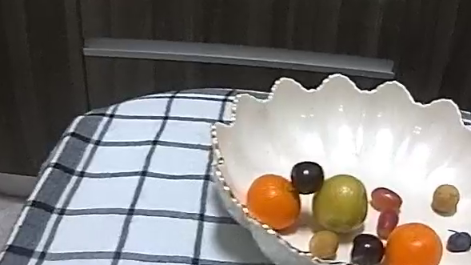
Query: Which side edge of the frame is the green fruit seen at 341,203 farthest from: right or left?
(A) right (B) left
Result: (B)
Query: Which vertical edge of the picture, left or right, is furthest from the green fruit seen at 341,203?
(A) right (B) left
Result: (B)
